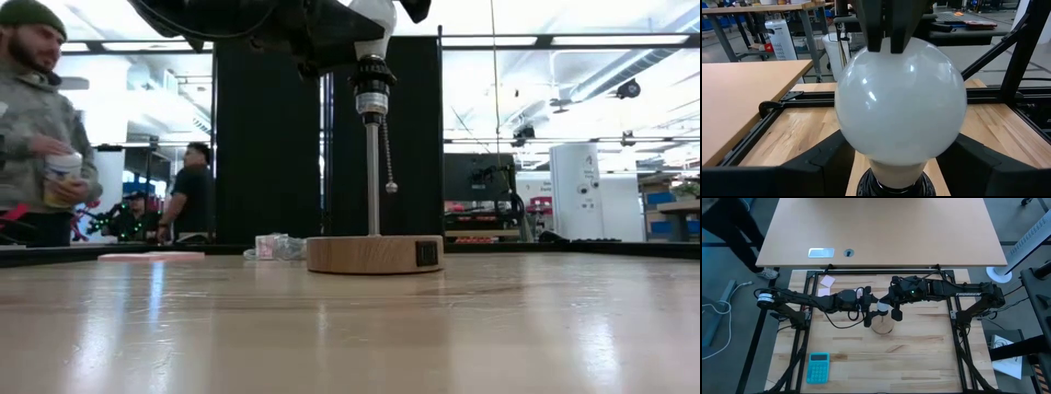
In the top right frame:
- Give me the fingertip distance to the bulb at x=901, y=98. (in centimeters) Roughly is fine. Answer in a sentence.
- It measures 6 cm.
